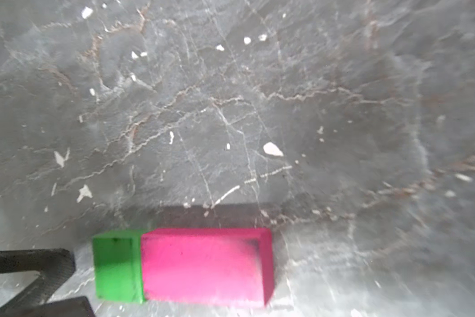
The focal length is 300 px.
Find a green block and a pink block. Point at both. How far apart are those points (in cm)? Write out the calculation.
Green block: pixel (117, 244), depth ≈ 14.4 cm
Pink block: pixel (201, 264), depth ≈ 13.1 cm
Offset in the image plane ≈ 4.3 cm
Depth offset = 14.4 - 13.1 = 1.3 cm
Distance = sqrt(offset in the image plane^2 + depth offset^2) = sqrt(4.3^2 + 1.3^2) = 4.5 cm
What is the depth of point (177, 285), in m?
0.136
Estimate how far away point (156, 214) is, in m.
0.155
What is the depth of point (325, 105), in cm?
12.7
